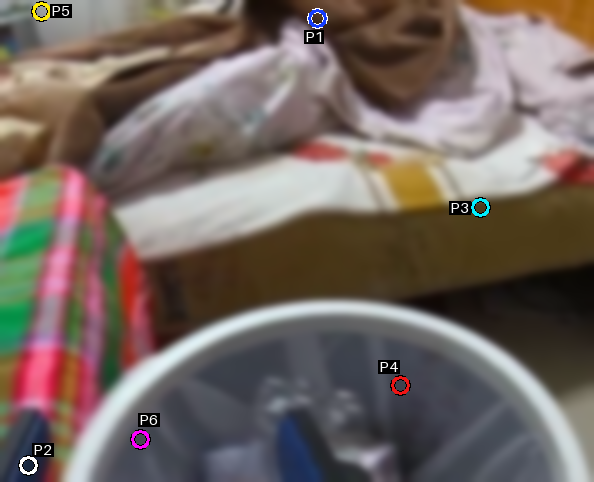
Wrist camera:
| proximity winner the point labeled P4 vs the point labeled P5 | The point labeled P4 |
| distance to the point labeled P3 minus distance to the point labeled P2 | 59.6cm |
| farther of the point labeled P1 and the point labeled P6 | The point labeled P1 |
